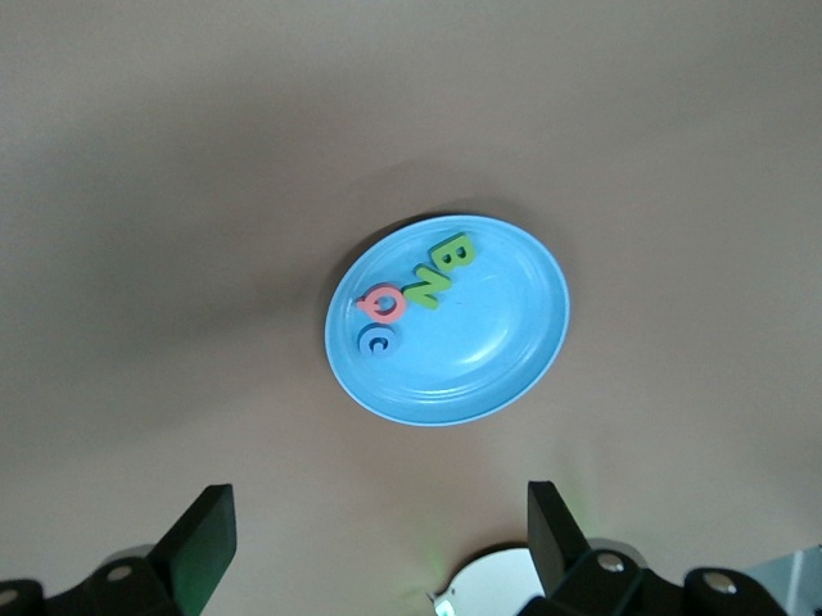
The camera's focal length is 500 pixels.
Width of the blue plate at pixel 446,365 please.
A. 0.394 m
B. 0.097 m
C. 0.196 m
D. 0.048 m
C.

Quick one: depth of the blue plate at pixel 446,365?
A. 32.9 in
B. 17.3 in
B.

